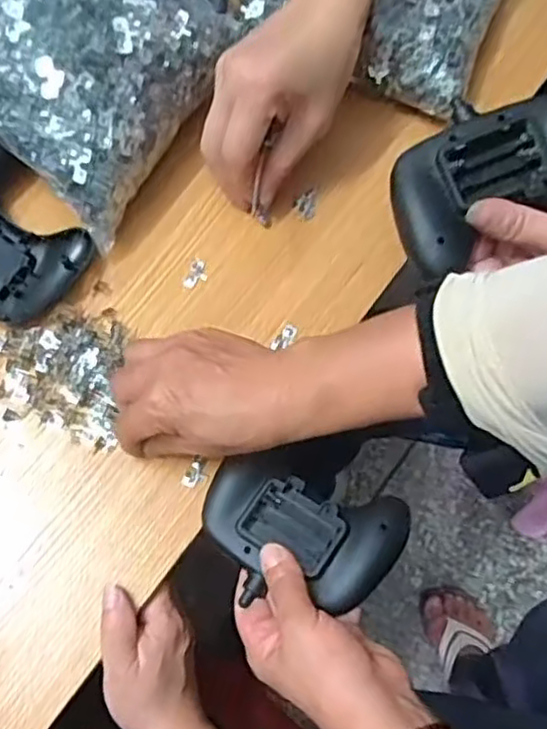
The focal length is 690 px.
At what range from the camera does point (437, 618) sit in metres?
1.142

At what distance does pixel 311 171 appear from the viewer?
1.735 feet

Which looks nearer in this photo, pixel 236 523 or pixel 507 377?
pixel 507 377

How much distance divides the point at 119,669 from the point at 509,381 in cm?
28.2

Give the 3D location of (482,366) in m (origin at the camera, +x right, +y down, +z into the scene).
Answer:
(0.091, 0.003, 0.317)

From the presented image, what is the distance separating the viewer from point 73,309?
19.00 inches

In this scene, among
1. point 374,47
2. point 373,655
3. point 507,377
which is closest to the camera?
point 507,377

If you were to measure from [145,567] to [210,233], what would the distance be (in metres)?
0.241

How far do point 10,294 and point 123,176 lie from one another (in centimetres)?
11.3

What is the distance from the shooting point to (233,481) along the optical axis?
1.478ft

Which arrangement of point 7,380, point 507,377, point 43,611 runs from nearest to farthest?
point 507,377 < point 43,611 < point 7,380

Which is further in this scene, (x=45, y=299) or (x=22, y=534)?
(x=45, y=299)

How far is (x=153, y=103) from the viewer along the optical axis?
0.477 metres

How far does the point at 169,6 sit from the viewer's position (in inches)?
18.77

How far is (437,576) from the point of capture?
47.11 inches

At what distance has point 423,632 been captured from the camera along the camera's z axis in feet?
3.842

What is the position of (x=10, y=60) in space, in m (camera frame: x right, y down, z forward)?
(-0.167, -0.189, 0.443)

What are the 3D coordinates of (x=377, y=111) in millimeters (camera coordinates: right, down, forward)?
(74, -185, 552)

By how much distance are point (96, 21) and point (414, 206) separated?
0.748ft

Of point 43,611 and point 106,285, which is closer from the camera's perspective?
point 43,611

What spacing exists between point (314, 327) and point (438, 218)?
0.112 m

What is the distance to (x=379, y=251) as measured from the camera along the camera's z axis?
51.6 cm

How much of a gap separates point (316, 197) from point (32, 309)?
22.1 centimetres
